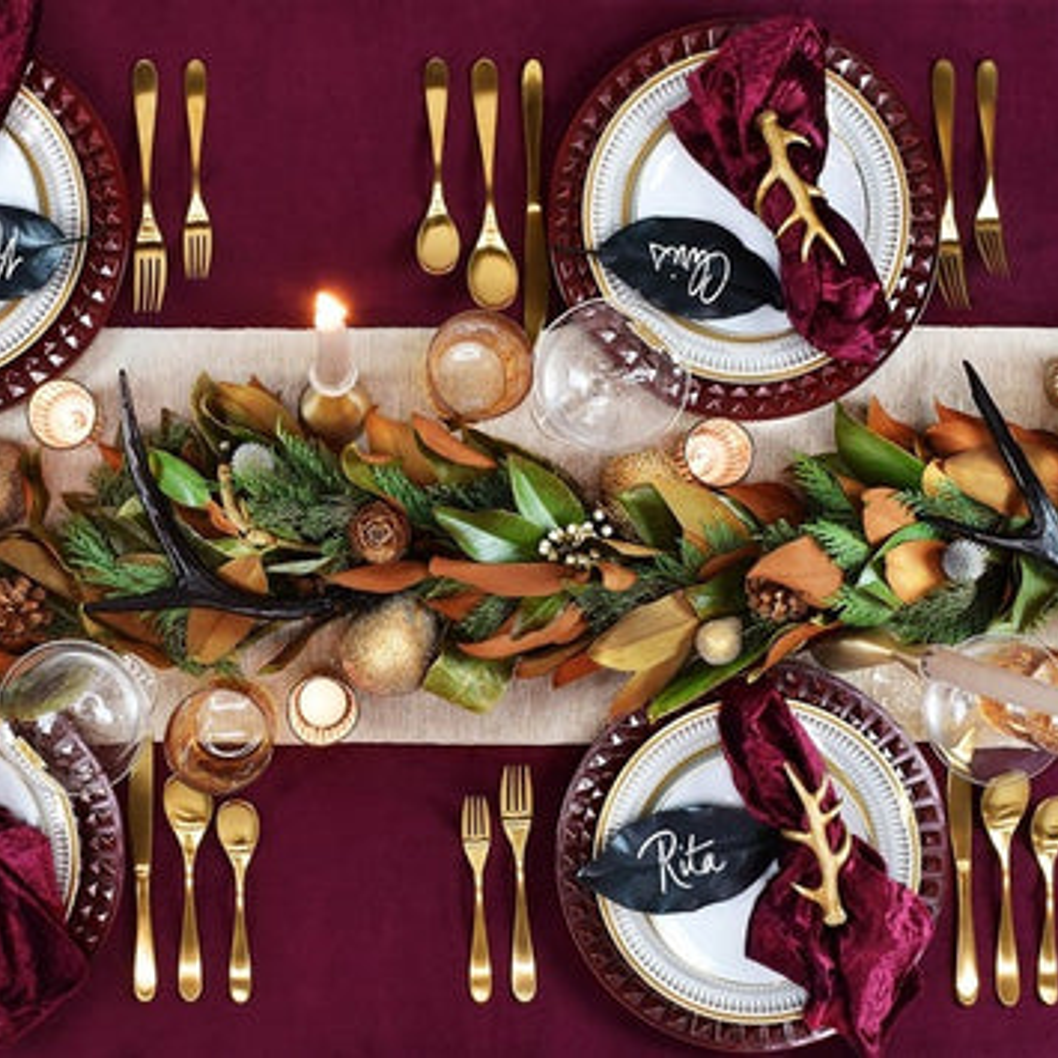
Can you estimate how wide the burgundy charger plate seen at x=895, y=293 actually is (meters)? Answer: 0.328 meters
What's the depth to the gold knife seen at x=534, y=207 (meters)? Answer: 1.584 meters
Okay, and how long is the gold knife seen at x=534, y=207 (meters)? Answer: 0.231 meters
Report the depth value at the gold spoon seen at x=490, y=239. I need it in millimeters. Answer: 1586 millimeters
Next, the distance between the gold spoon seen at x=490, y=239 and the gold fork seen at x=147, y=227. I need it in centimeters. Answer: 28.6 centimeters
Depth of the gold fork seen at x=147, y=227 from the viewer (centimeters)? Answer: 158.5 centimeters
